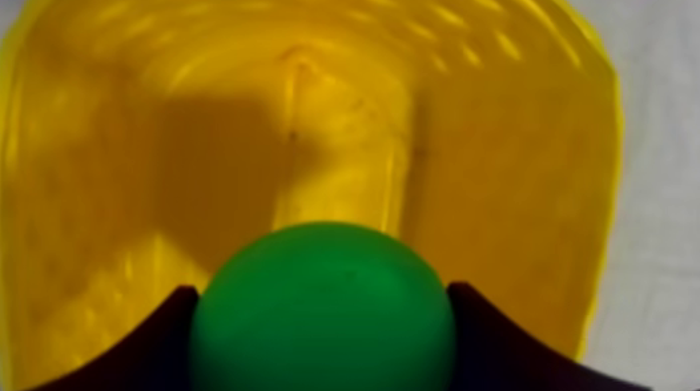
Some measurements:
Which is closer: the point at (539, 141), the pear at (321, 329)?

pear at (321, 329)

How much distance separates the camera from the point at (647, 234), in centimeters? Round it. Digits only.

28

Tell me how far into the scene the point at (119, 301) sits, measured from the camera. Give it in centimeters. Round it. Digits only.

19

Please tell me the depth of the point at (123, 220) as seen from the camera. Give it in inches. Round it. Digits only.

7

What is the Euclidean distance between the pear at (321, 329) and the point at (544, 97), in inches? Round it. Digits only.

5

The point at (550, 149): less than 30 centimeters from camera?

Yes

